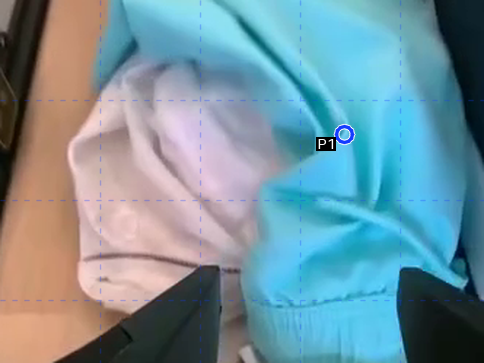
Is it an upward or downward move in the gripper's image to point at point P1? up
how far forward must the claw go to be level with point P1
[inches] 4 in
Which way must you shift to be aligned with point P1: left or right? right
